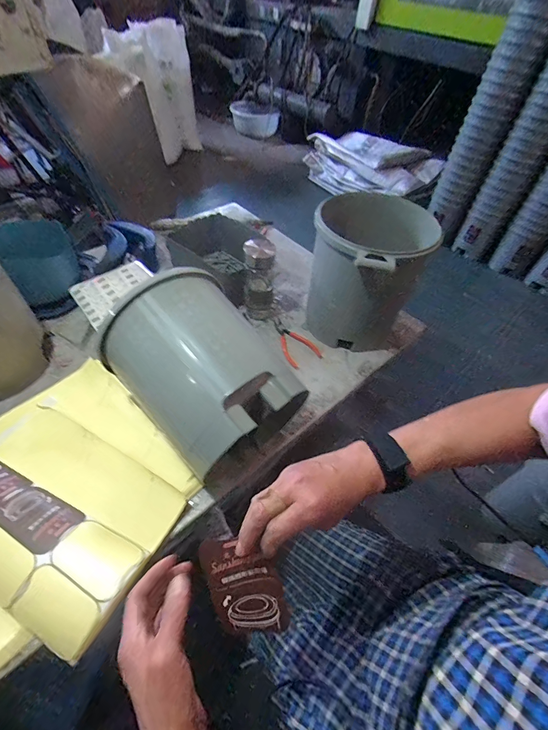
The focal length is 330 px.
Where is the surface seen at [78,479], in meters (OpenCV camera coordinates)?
(-0.313, 0.184, 0.534)

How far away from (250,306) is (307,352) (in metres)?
0.194

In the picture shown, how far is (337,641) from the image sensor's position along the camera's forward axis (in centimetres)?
43.9

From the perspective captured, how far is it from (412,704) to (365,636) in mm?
128

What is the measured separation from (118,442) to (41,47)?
126.6 cm

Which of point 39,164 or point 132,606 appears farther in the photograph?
point 39,164

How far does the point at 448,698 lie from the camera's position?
0.741 ft

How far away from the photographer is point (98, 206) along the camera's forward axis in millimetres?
1632

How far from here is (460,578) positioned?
1.427 feet

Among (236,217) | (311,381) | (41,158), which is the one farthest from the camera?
(41,158)

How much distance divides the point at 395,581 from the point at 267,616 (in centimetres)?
22.7

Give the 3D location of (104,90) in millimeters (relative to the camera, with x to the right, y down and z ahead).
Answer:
(-718, -1161, 1408)

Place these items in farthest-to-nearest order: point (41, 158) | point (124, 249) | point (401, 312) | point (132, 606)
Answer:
point (41, 158) → point (124, 249) → point (401, 312) → point (132, 606)

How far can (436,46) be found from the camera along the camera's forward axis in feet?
6.198

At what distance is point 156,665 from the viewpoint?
241 mm

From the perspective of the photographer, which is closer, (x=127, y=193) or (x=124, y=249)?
(x=124, y=249)

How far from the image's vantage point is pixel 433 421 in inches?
13.29

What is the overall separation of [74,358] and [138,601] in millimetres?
550

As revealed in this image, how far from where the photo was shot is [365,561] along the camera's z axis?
505 mm

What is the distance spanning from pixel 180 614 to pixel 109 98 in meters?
1.896

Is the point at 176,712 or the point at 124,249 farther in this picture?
the point at 124,249

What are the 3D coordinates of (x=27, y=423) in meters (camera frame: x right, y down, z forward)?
(-0.434, 0.104, 0.586)

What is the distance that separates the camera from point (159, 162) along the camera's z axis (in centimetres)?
167.0
